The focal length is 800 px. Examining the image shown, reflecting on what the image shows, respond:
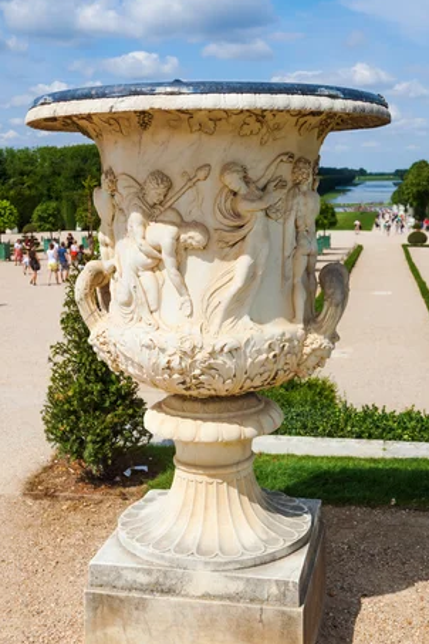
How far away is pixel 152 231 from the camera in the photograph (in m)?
3.71

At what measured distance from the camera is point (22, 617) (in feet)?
14.4

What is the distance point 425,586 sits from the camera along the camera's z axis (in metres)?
4.57

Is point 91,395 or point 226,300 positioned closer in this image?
point 226,300

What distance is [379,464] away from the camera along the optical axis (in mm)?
6380

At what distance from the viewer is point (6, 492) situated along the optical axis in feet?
21.0

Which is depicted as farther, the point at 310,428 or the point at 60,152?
the point at 60,152

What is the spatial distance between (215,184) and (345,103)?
68 centimetres

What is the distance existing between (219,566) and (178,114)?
6.85ft

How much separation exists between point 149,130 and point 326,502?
328 centimetres

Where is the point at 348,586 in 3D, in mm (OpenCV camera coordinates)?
(778, 1532, 4618)

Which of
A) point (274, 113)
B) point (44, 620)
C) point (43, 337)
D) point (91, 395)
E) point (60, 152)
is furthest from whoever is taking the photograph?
point (60, 152)

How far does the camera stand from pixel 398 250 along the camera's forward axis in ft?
112

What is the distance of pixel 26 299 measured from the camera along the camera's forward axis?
1970 cm

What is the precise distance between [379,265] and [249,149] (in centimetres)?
2448

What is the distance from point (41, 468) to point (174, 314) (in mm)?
3695

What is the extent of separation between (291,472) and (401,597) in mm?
1841

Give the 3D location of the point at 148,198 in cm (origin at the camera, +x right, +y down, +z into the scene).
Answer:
(-30, -57, 372)

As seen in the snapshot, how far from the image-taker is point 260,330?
3.77 metres

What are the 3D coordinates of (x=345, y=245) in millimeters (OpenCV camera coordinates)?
(5907, -3446, 36137)

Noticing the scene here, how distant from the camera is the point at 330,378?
1012cm

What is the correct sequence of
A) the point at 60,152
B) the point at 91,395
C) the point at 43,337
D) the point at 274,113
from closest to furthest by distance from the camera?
the point at 274,113
the point at 91,395
the point at 43,337
the point at 60,152

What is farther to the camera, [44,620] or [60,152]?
[60,152]
